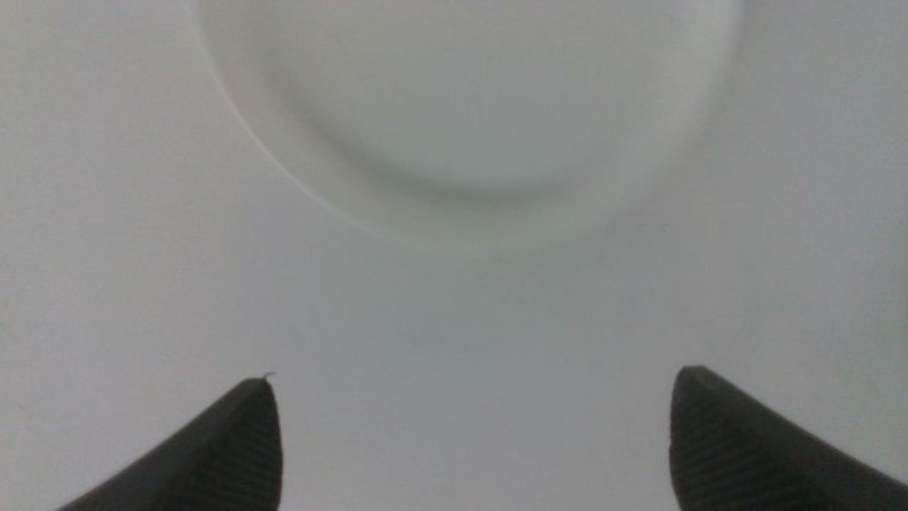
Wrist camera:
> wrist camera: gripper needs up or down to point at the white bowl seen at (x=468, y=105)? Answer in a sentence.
Shift up, then it points at the white bowl.
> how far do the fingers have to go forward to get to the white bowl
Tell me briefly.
Roughly 15.0 centimeters.
